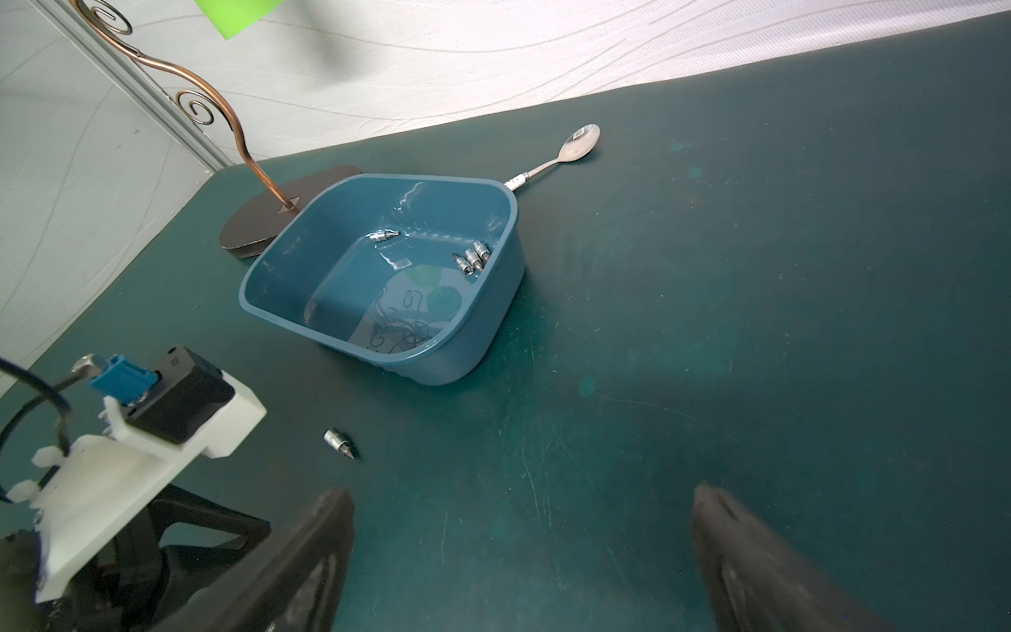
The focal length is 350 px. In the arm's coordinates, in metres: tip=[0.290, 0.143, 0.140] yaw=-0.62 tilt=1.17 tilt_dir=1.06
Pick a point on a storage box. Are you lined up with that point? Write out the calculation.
Storage box: pixel (484, 328)
Going straight down, the gripper lands at: (576, 570)
Offset right in the picture ≈ -0.049 m
Offset up in the picture ≈ 0.139 m
Picture right, in the arm's axes = (cos(yaw), sin(yaw)) = (cos(-0.62), sin(-0.62)) = (0.814, -0.581)
Picture up, in the arm's axes = (-sin(yaw), cos(yaw)) = (0.581, 0.814)
Move = offset right × picture right + offset up × picture up = -0.049 × (0.814, -0.581) + 0.139 × (0.581, 0.814) = (0.041, 0.142) m
New position = tip + move = (0.290, 0.143) + (0.041, 0.142) = (0.331, 0.285) m
Distance to move = √(0.041² + 0.142²) = 0.148 m
Lined up (within 0.02 m)? 0.148 ≥ 0.02, so no
